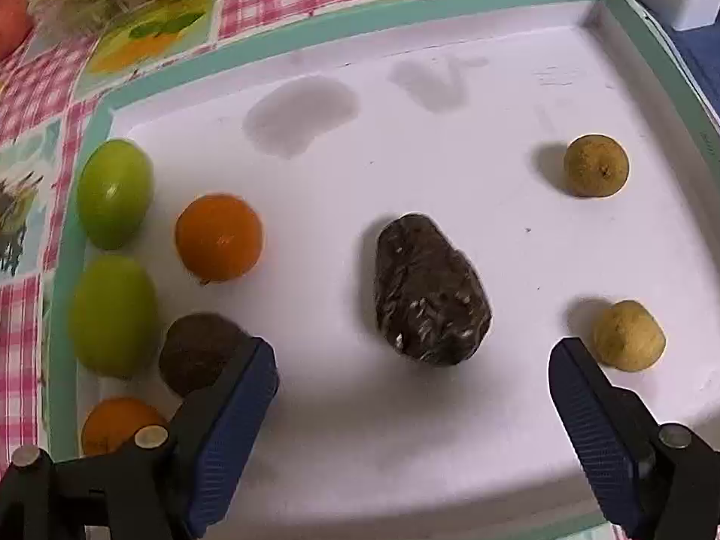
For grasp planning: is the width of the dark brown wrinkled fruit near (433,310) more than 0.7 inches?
Yes
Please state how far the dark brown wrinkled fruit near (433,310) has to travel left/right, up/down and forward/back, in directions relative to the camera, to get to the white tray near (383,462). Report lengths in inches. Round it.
1 inch left, 2 inches down, 0 inches forward
